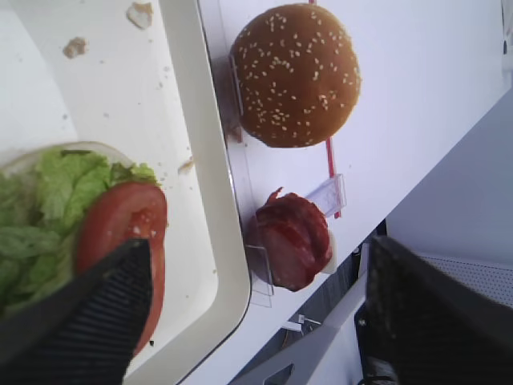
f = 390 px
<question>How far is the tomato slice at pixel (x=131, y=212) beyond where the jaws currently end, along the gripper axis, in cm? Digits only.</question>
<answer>6.5</answer>
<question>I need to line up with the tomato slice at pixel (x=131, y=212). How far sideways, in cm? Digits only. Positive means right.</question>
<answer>-6.0</answer>
